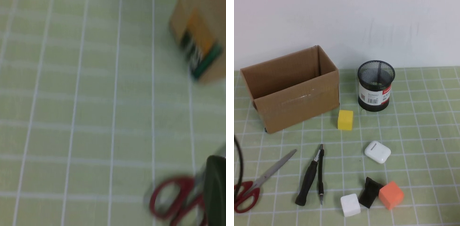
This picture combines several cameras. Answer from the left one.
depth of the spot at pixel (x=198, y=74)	364 millimetres
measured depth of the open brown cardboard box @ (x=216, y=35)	301 millimetres
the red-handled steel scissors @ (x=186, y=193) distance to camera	313 millimetres
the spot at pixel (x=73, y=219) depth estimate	299 millimetres
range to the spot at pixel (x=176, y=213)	307 millimetres
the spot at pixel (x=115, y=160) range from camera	326 millimetres
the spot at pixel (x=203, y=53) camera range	336 millimetres
